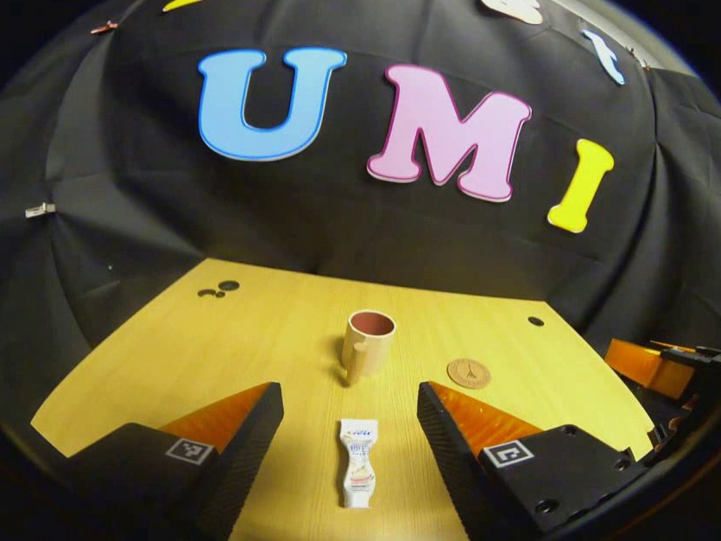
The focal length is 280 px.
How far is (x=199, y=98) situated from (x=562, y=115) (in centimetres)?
87.7

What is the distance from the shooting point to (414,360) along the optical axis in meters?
0.488

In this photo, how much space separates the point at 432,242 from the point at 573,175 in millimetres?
470

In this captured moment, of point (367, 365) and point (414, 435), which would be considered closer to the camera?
point (414, 435)

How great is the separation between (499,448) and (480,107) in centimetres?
65.9

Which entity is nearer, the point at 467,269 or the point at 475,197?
the point at 475,197

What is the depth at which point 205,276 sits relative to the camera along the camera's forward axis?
0.639m

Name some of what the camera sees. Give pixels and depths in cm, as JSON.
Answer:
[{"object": "toothpaste", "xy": [358, 462], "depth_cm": 24.8}, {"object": "cup", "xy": [368, 341], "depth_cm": 40.3}, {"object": "coaster", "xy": [468, 373], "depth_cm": 46.4}]

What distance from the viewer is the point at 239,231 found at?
0.645 meters

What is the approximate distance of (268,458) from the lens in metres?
0.253

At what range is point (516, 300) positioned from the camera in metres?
0.793

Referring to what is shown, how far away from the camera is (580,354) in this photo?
0.528 meters

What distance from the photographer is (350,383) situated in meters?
0.405

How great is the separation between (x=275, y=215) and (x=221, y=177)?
16.9 cm

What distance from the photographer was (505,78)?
421 mm

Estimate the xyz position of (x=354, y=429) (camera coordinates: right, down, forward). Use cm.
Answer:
(-0.6, 23.9, 31.1)

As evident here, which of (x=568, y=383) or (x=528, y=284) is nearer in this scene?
(x=568, y=383)

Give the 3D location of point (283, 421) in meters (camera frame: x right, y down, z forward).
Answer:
(-0.104, 0.237, 0.318)
